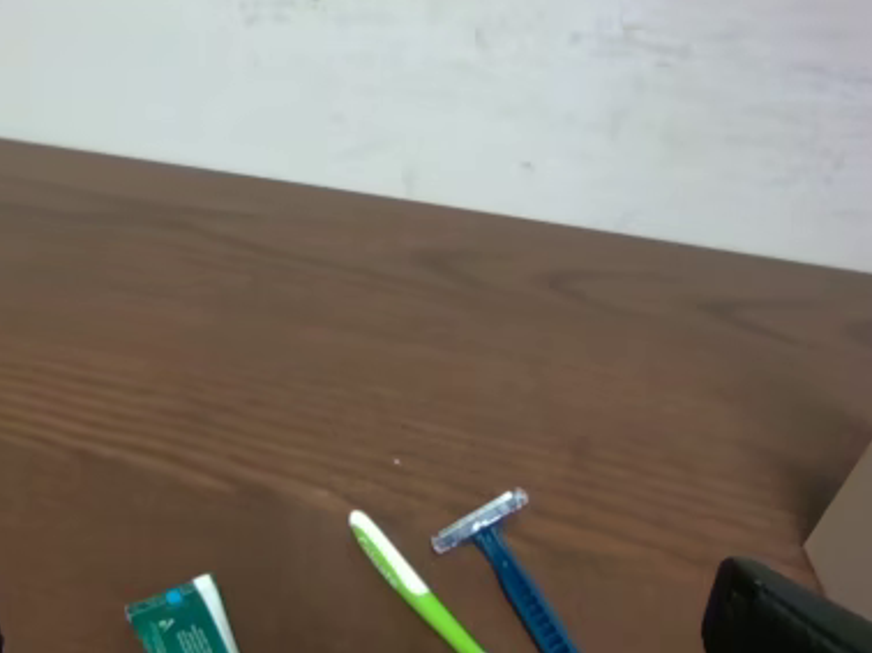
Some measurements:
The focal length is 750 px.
Is advancing the gripper 20 cm too little to take its fingertips up to the green toothpaste tube near (181, 624)? (Y/N)
N.
In which horizontal direction in the image should the gripper be moved to increase its clearance from the green toothpaste tube near (181, 624)?
Right.
